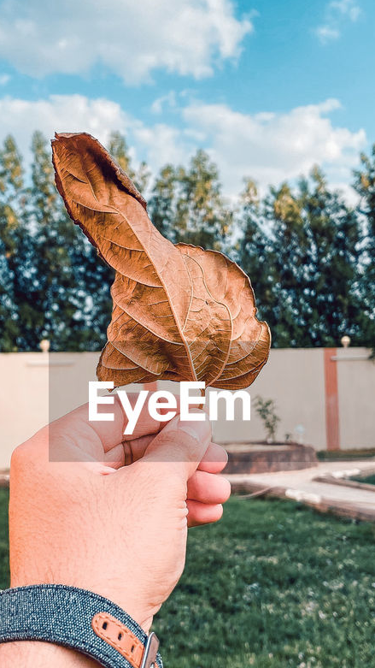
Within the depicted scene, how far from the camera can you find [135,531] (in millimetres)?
742

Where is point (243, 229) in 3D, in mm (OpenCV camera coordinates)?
(1493, -2814, 17920)

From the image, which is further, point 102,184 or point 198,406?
point 198,406

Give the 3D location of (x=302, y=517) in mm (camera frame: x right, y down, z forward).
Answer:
(1114, 1771, 6066)

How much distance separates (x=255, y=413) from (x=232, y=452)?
3.67 meters

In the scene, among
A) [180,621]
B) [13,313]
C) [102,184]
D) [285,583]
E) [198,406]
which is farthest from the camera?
[13,313]

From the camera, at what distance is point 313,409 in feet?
47.4

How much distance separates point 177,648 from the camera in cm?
297

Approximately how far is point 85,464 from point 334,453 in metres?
13.6

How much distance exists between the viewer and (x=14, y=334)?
16.0m

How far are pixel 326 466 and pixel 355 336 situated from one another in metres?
7.26

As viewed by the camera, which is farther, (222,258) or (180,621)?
(180,621)

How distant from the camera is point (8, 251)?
17.2 meters

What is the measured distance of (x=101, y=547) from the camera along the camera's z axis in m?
0.71

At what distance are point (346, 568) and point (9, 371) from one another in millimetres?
10000

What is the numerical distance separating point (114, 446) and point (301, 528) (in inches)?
190

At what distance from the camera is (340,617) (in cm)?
338

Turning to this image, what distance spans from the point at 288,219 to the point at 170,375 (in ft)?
56.2

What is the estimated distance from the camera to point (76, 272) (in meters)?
17.2

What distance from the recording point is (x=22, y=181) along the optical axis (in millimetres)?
17788

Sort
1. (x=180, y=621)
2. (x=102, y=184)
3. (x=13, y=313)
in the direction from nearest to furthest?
(x=102, y=184)
(x=180, y=621)
(x=13, y=313)

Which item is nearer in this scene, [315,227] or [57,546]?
[57,546]

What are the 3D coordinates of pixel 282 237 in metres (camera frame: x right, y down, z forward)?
(2.56, -2.59, 17.93)
